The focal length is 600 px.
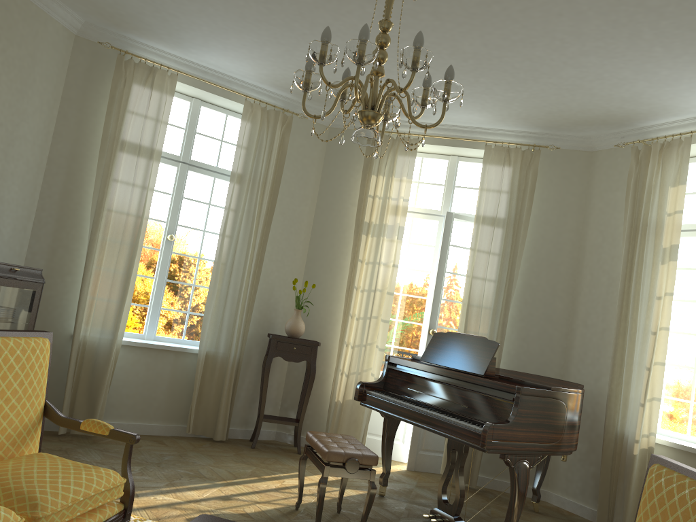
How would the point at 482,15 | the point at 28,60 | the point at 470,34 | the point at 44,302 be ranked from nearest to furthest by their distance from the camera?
1. the point at 482,15
2. the point at 470,34
3. the point at 28,60
4. the point at 44,302

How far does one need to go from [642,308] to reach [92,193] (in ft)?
16.3

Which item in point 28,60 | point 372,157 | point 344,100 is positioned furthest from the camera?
point 372,157

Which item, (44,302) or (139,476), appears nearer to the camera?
(139,476)

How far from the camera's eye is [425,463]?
6.16 m

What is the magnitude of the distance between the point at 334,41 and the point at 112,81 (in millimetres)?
2070

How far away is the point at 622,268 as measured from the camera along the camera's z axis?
5362mm

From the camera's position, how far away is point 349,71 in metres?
2.81

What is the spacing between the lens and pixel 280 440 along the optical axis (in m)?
6.42

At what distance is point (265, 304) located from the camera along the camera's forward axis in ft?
21.0

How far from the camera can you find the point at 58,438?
5.11 meters

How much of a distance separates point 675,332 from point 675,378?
41cm

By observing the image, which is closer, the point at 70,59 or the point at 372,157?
the point at 70,59

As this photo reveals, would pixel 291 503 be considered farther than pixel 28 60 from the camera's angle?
No

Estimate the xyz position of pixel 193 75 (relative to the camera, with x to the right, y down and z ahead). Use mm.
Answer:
(-1483, -1776, 5781)

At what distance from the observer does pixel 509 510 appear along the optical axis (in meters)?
3.87

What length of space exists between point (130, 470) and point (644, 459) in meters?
4.05

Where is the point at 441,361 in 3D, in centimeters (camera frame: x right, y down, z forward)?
(72, 78, 464)

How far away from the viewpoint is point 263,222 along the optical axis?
6.22 m

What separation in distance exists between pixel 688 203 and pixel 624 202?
1.75 feet

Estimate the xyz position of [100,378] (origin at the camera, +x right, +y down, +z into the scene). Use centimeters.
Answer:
(-216, 103, 527)

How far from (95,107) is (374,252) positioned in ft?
9.87

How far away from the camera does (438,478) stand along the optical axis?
19.6 feet
